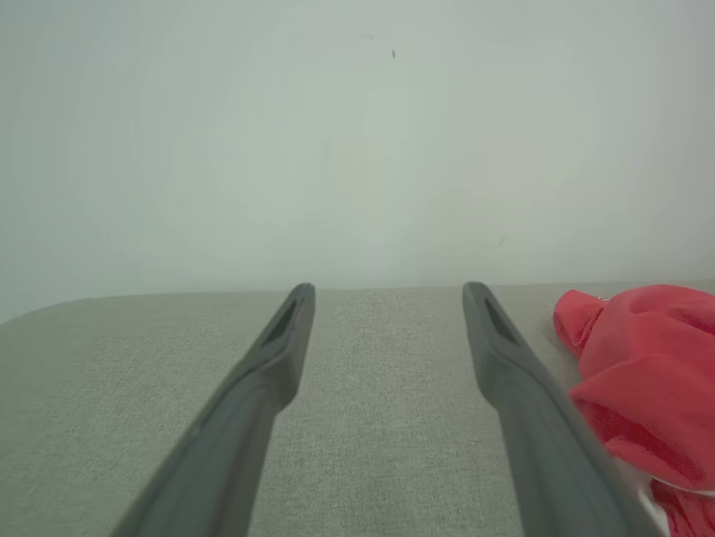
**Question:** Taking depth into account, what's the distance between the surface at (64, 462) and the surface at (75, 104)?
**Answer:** approx 0.424 m

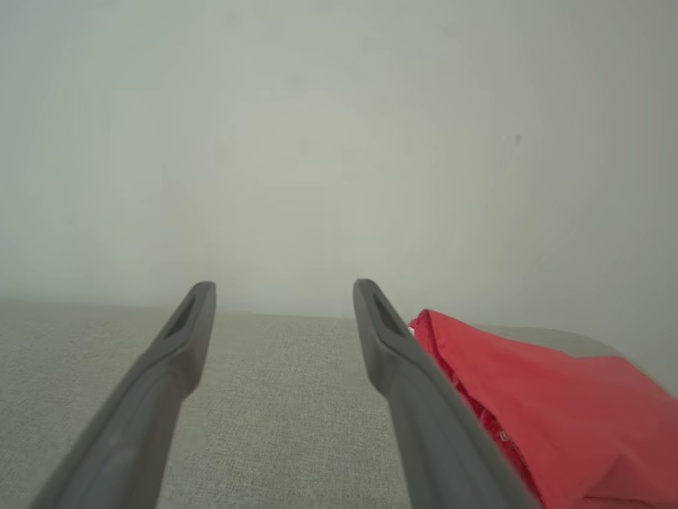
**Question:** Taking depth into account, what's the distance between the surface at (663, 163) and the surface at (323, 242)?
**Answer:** approx 0.457 m

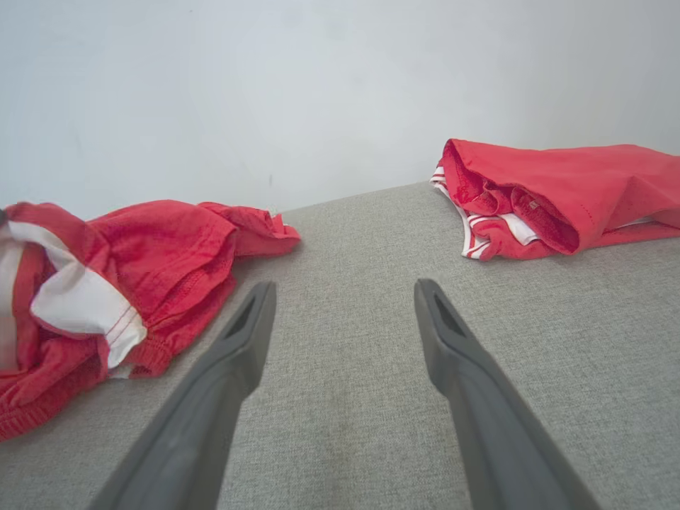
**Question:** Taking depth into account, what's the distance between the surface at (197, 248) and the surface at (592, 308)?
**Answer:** approx 0.259 m

